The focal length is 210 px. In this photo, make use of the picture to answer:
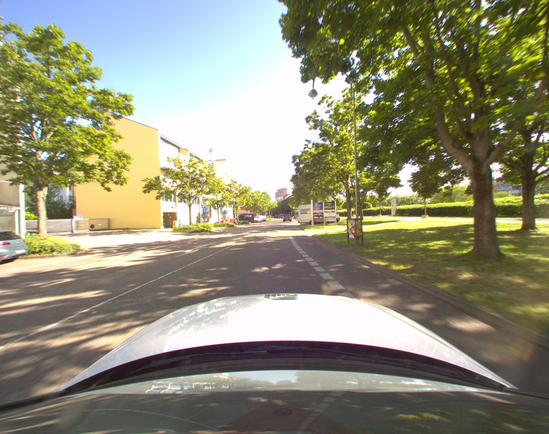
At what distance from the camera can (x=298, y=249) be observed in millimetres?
9485

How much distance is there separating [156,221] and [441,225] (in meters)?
34.3

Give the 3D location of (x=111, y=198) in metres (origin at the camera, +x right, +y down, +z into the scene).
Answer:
(-25.22, -2.51, 30.97)

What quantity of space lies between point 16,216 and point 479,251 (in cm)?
2676

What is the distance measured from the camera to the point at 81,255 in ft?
34.3

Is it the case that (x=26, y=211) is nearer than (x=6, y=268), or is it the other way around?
(x=6, y=268)

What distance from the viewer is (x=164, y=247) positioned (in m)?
12.6

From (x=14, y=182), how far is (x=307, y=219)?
85.8 ft

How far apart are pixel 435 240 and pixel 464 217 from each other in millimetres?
20060

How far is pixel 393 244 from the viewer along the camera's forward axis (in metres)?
9.16

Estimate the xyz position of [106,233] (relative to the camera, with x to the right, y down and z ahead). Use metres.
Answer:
(-20.52, 2.05, 24.49)

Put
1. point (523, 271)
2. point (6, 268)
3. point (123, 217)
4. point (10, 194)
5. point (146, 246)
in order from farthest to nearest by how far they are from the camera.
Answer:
point (123, 217)
point (10, 194)
point (146, 246)
point (6, 268)
point (523, 271)

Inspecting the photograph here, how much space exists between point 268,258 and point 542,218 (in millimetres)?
24810

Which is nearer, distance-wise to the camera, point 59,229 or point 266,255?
point 266,255

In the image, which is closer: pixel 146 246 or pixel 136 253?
pixel 136 253

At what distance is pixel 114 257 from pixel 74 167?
704 cm

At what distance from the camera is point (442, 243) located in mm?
8942

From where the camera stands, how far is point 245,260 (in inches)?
292

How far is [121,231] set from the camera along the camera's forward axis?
2610cm

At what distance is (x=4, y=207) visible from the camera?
14.1 meters

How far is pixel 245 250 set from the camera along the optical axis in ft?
31.1

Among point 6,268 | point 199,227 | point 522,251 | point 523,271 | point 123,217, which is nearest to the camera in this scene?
point 523,271

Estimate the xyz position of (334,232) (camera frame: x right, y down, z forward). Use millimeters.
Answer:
(4315, 1270, 15778)
